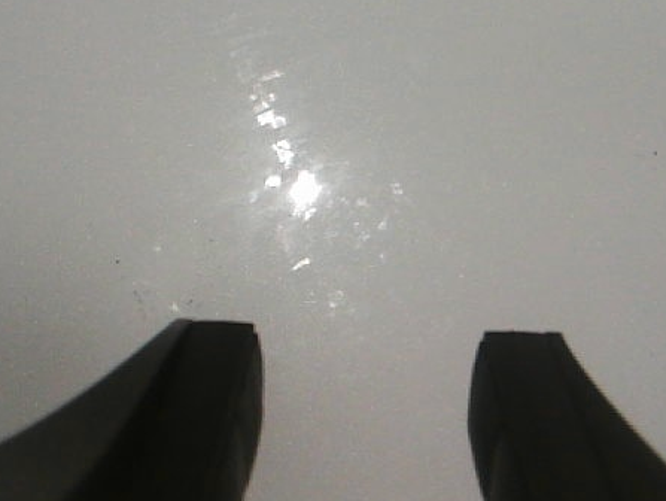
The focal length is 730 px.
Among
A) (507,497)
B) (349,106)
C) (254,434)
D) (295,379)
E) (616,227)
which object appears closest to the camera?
(507,497)

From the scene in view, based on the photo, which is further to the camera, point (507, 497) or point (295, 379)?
point (295, 379)

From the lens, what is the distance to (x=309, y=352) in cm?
28.6

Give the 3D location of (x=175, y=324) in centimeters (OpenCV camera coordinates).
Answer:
(-2.5, 1.2, 12.0)

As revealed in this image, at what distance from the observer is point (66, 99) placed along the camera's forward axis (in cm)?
34.3

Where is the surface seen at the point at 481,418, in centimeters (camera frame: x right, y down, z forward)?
(2.2, 2.4, 10.8)

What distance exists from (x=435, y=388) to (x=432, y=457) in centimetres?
2.5

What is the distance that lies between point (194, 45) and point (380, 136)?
104 mm

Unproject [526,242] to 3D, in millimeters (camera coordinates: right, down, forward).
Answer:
(81, -3, 302)

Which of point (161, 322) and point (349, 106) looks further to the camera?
point (349, 106)

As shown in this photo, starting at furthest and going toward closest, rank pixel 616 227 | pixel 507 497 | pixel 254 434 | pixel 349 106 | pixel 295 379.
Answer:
1. pixel 349 106
2. pixel 616 227
3. pixel 295 379
4. pixel 254 434
5. pixel 507 497

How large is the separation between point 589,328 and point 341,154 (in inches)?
5.03

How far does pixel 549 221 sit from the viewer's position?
0.306m

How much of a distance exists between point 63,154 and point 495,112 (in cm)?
19.5

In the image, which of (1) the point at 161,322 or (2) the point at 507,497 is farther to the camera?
(1) the point at 161,322

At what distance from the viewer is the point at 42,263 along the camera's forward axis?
308 millimetres

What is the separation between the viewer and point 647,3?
354 millimetres

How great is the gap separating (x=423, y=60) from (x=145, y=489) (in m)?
0.293

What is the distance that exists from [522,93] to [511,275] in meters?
0.093

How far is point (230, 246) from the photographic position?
0.307 metres

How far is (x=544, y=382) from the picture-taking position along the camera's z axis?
0.328 ft

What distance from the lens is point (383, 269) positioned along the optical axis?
0.300m

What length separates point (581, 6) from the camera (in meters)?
0.354
